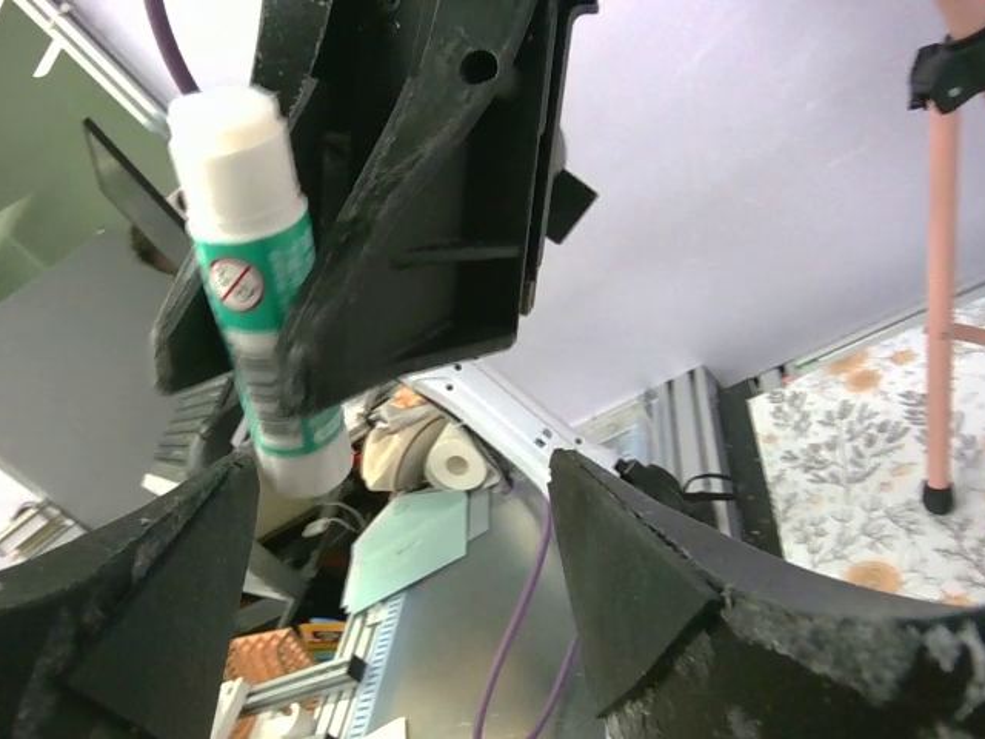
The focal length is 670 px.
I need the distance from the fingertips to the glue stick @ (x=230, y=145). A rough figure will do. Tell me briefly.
Distance is 8 cm.

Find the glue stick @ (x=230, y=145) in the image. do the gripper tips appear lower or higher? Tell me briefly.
In the image, the gripper tips appear lower than the glue stick @ (x=230, y=145).

